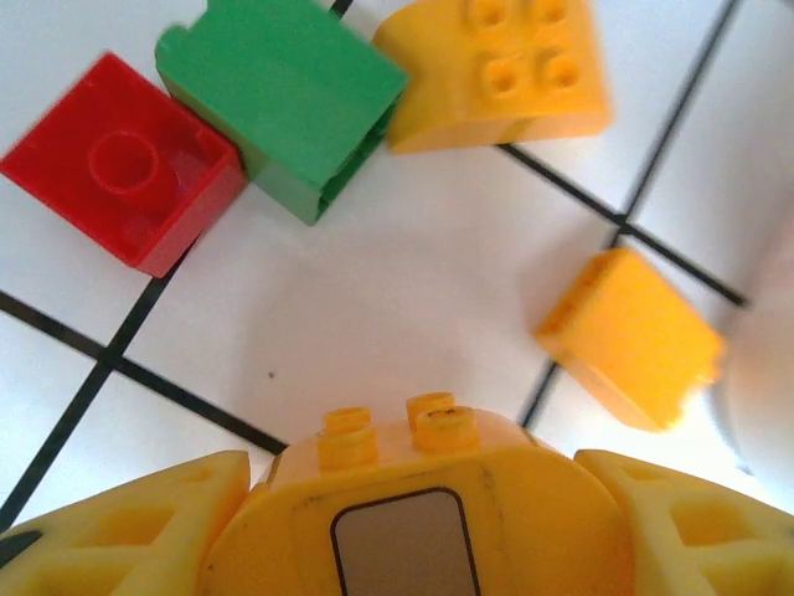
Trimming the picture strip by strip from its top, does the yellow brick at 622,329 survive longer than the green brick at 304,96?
Yes
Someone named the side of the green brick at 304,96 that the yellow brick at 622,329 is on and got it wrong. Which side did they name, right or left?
Left
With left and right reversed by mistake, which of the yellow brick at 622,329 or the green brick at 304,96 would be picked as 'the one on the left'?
The yellow brick
